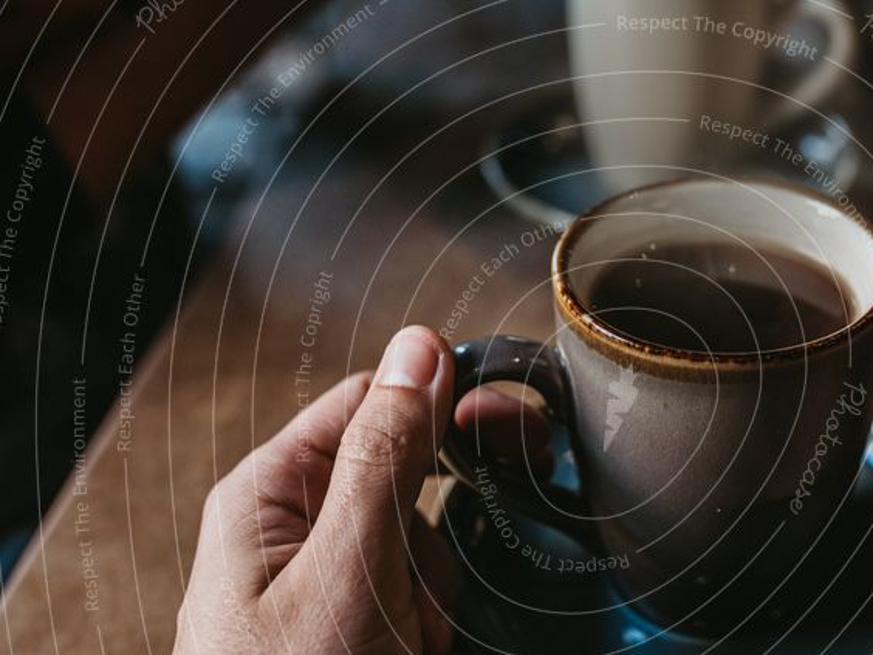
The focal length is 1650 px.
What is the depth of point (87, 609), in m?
0.47
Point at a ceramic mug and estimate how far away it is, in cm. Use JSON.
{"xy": [695, 414], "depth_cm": 39.5}
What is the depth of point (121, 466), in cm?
51.5
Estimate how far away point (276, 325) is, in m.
0.58
